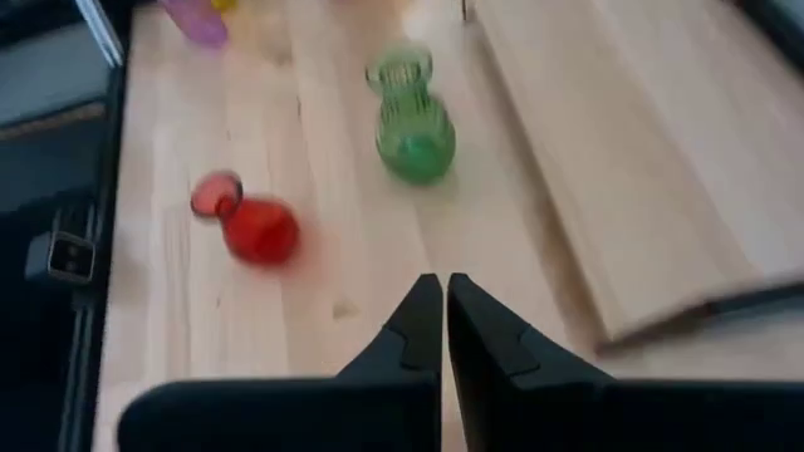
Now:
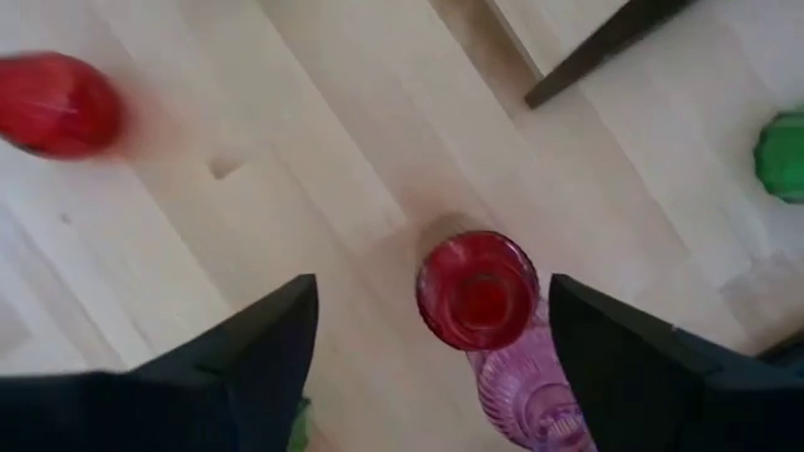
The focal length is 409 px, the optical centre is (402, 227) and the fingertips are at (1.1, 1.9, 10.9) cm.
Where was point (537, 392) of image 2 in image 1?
out of view
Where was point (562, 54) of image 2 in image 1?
[628, 320]
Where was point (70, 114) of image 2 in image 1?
[269, 239]
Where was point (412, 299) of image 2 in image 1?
out of view
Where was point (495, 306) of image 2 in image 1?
out of view
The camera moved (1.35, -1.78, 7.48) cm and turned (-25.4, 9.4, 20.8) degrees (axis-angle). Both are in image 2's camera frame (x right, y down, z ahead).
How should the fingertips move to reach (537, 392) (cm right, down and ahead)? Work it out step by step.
Same point in image 1: out of view, so can't triangulate
Estimated depth ≈ 17.3 cm
Right of the camera = (x − centre x) × depth / focal length = (537 − 402) × 17.3 / 409 = 5.7 cm
Down from the camera = (y − centre y) × depth / focal length = (392 − 227) × 17.3 / 409 = 7.0 cm
Offset = (right, down, depth) − fingertips = (5.7, 7.0, 17.3) − (1.1, 1.9, 10.9) = (4.6, 5.1, 6.4) cm
Between the fingers? no
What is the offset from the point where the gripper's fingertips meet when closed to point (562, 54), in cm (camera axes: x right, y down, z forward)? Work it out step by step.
Same point in image 1: (628, 320)
Lens distortion: small, but the parallax is too slight for a reliable depth
Estimated depth ≈ 22.2 cm
Right of the camera = (x − centre x) × depth / focal length = (562 − 402) × 22.2 / 409 = 8.7 cm
Down from the camera = (y − centre y) × depth / focal length = (54 − 227) × 22.2 / 409 = -9.4 cm
Offset = (right, down, depth) − fingertips = (8.7, -9.4, 22.2) − (1.1, 1.9, 10.9) = (7.6, -11.3, 11.3) cm
Between the fingers? no
